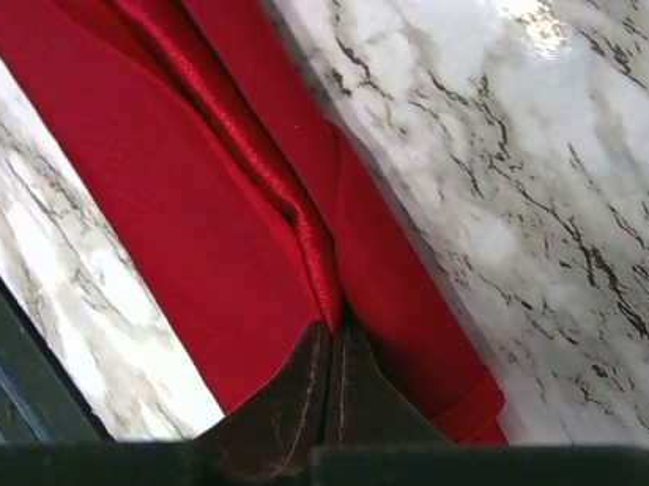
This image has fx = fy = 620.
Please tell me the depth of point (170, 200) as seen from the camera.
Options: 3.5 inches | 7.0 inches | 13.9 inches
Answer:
7.0 inches
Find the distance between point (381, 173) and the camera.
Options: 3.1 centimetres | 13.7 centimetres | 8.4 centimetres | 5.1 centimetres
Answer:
13.7 centimetres
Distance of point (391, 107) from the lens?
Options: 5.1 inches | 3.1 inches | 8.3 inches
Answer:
5.1 inches
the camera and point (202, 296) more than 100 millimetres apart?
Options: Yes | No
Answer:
Yes
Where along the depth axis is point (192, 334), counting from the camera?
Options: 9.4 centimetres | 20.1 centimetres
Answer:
20.1 centimetres
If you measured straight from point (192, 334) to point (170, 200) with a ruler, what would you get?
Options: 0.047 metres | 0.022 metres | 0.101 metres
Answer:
0.047 metres
